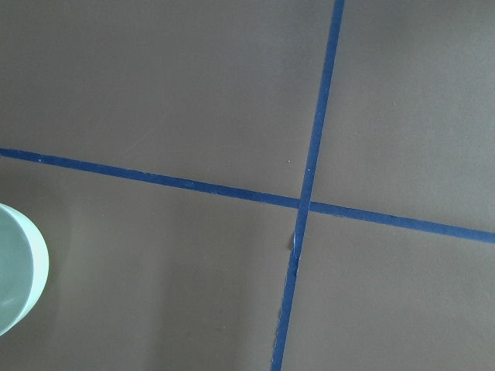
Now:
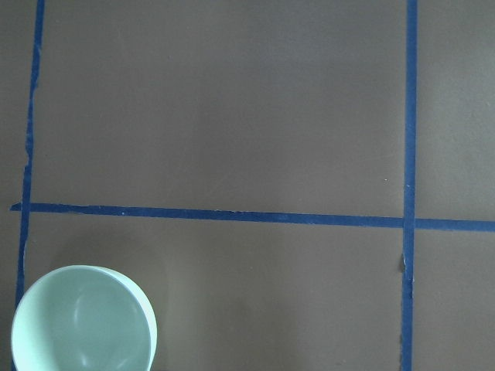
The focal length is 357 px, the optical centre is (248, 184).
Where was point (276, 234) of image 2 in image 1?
[180, 199]
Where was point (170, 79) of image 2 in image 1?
[105, 39]
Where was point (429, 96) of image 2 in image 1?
[341, 89]
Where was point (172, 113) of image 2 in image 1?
[102, 71]
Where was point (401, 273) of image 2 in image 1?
[289, 251]
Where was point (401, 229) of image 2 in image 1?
[296, 210]
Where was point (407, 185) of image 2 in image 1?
[308, 169]
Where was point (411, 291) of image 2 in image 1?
[296, 269]
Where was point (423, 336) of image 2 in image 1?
[301, 313]
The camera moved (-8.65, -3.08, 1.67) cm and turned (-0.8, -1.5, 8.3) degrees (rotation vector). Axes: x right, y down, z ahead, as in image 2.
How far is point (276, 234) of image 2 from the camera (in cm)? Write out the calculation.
Match in image 1: (180, 199)
Lens distortion: small
With the camera's turn undone = (180, 199) rotated by (0.8, 1.5, -8.3) degrees = (192, 203)
Disparity in x = 192 - 276 = -84 px
Pixels from centre = 192 - 248 = -56 px
Depth = (focal length * move right - pixels from centre * move ahead) / disparity = (357 * (-8.65) - (-56) * 1.67) / (-84) = (-3088.05 - (-93.52)) / (-84) = -2994.53 / (-84) = 35.6 cm
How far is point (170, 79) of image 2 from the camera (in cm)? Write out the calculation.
Match in image 1: (105, 39)
Lens distortion: small
With the camera's turn undone = (105, 39) rotated by (0.8, 1.5, -8.3) degrees = (95, 56)
Disparity in x = 95 - 170 = -75 px
Pixels from centre = 95 - 248 = -153 px
Depth = (focal length * move right - pixels from centre * move ahead) / disparity = (357 * (-8.65) - (-153) * 1.67) / (-75) = (-3088.05 - (-255.51)) / (-75) = -2832.54 / (-75) = 37.8 cm
